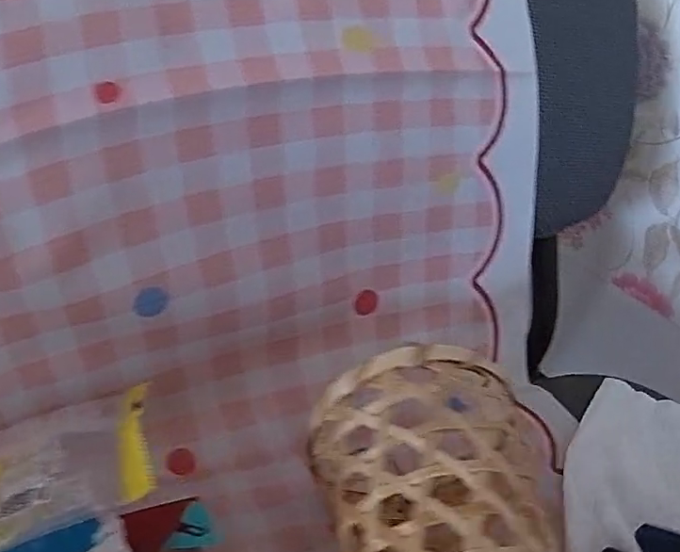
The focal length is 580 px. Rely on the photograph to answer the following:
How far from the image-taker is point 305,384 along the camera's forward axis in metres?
0.305

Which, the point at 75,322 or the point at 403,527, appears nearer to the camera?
the point at 403,527

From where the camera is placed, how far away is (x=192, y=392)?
28.0 cm

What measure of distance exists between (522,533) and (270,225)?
16.8cm

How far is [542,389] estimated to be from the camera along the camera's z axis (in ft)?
1.118

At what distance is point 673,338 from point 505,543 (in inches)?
18.30

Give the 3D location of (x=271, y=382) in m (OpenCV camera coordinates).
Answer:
(-0.036, 0.055, 0.298)

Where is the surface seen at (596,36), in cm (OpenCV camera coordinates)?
(15.1, -15.3, 30.6)

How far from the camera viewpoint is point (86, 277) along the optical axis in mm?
225

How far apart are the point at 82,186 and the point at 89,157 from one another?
0.47 inches

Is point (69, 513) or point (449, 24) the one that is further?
point (449, 24)

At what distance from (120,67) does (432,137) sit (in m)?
0.150

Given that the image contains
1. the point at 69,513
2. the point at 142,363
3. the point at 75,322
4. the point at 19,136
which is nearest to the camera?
the point at 69,513

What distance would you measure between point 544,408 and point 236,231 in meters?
0.204

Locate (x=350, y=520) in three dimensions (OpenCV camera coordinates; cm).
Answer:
(0.4, 8.3, 18.5)

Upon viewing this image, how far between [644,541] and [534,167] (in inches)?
8.07

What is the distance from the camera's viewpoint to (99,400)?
0.251 metres

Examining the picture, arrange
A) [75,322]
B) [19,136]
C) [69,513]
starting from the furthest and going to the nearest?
[75,322] → [19,136] → [69,513]

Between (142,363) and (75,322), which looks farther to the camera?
(142,363)

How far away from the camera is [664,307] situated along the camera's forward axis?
0.530 meters

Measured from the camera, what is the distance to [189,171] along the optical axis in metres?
0.235

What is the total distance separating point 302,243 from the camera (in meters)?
0.274

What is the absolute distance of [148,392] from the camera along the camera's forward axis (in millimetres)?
267
